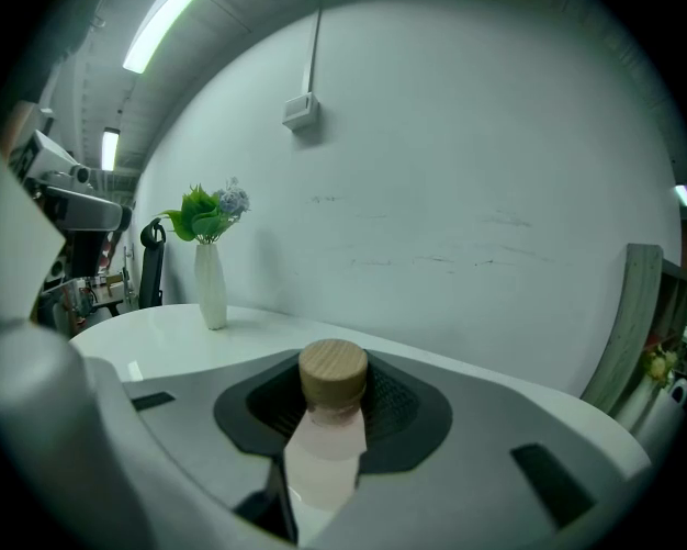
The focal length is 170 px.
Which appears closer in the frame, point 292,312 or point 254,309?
point 292,312

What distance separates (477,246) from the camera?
11.21 inches

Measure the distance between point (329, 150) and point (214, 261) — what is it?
0.391 metres

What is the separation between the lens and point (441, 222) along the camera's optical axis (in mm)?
304

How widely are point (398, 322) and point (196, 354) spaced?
1.445 feet

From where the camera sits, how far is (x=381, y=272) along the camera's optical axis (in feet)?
1.190

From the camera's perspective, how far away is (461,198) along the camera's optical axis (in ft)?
0.921

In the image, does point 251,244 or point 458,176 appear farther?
point 251,244

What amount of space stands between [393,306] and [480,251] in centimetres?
22.1

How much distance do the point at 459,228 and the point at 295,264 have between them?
0.397m

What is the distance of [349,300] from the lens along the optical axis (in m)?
0.398

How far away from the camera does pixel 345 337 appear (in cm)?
36.6

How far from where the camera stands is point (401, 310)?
359mm

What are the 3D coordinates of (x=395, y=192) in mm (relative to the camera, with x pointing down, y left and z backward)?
(-176, -112, -325)

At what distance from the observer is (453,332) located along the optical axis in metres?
0.325

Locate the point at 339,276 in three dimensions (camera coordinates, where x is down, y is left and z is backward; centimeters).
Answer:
(0.3, 0.9, -39.8)

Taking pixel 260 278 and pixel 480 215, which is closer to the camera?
pixel 480 215

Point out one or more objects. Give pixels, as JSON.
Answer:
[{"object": "small pale-pink bottle", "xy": [324, 449]}, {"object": "round wooden cap", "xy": [333, 373]}]
